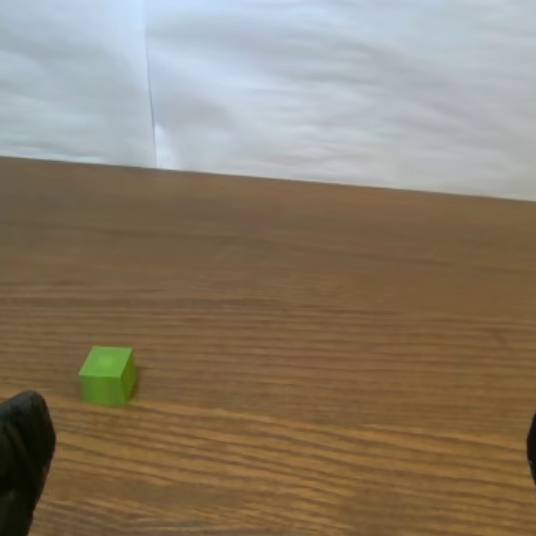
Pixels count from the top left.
| forward distance from fingertips along the gripper's pointing direction to the green cube | 163 mm. |
| fingertip-to-green cube lateral offset | Left 116 mm. |
